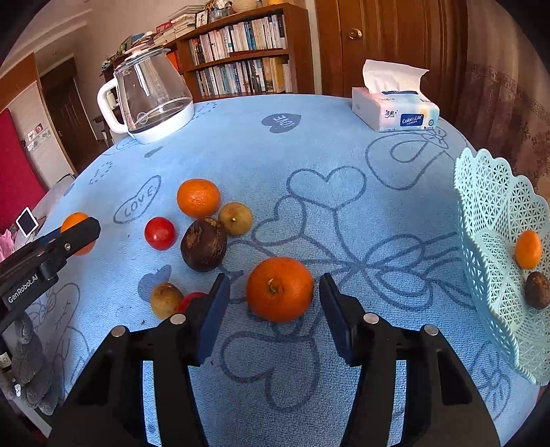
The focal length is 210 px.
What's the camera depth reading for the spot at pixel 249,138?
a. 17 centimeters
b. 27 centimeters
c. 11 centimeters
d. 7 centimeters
b

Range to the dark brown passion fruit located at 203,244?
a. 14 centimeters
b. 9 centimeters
a

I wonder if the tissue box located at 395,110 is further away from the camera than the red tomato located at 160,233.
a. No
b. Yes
b

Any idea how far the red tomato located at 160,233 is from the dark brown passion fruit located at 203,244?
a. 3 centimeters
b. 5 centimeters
b

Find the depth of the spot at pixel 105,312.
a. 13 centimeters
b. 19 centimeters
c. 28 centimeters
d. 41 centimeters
a

